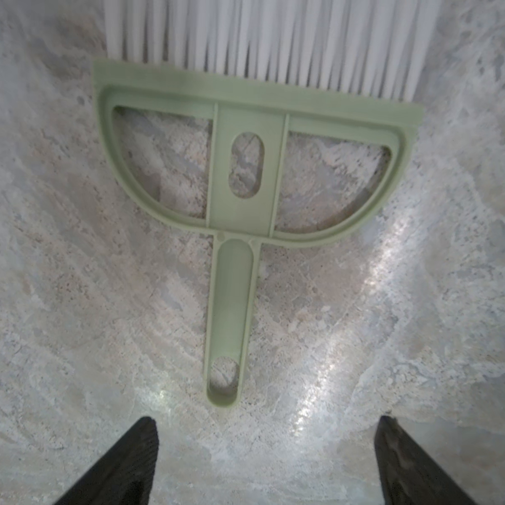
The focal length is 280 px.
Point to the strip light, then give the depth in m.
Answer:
No strip light in view
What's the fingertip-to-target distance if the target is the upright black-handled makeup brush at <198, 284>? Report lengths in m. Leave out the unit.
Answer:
Not in the image
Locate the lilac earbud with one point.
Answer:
Not in frame
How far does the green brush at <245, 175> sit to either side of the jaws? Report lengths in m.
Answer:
left: 0.004
